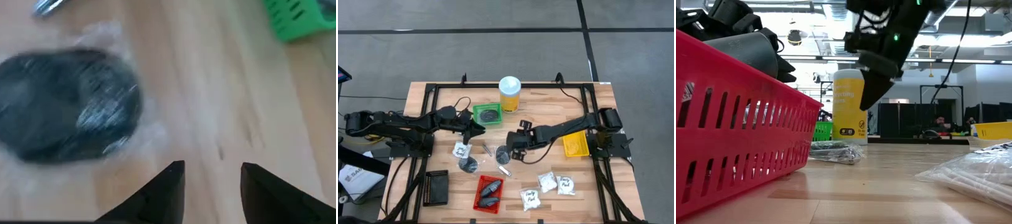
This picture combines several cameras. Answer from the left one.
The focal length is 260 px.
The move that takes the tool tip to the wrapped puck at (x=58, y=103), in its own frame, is 9 cm to the left, 1 cm up and 6 cm forward.
